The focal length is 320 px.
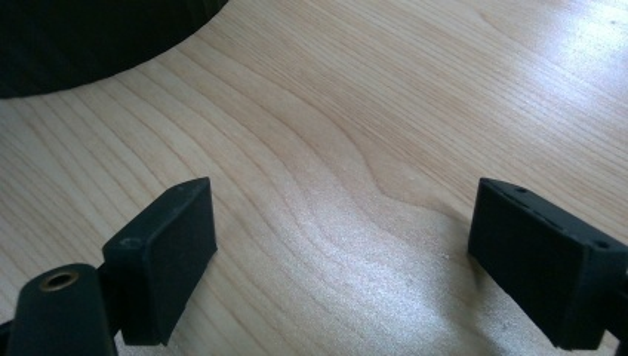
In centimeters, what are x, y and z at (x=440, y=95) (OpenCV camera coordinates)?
(5.3, -3.4, 13.2)

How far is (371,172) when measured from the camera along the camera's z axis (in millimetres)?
115

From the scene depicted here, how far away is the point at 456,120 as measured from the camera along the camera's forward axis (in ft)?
0.412

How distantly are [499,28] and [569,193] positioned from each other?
86 mm

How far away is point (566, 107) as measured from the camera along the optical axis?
128 mm

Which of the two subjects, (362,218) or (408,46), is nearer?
(362,218)

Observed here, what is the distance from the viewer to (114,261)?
2.37 inches

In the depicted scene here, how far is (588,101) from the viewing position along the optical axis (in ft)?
0.425

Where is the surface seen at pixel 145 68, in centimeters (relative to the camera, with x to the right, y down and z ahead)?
(-7.3, -4.8, 14.0)

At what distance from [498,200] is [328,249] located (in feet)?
0.165

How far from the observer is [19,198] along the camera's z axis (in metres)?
0.111

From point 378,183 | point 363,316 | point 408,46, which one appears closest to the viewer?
point 363,316

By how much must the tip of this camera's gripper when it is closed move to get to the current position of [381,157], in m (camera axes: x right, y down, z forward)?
(0.016, -0.016, 0.006)

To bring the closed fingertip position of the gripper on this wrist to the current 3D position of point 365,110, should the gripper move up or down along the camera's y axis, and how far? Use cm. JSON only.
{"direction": "up", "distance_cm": 3.5}

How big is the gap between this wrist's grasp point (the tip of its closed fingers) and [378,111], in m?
0.042

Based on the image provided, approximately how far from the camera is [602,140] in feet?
0.397

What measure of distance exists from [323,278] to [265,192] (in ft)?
0.115

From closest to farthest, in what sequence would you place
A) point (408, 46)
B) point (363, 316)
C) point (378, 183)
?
point (363, 316)
point (378, 183)
point (408, 46)

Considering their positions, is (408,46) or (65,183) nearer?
(65,183)

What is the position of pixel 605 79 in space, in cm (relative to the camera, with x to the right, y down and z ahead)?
(12.4, -4.2, 13.5)

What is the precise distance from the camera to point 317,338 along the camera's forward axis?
9.0cm

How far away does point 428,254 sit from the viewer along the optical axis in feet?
0.332

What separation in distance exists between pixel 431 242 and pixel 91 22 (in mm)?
143

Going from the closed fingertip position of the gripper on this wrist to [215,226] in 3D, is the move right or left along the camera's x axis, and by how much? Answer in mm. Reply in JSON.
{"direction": "left", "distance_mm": 41}

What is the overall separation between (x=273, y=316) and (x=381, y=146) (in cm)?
7.0

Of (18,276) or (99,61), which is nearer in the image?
(18,276)

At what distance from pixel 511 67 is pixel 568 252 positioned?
107mm
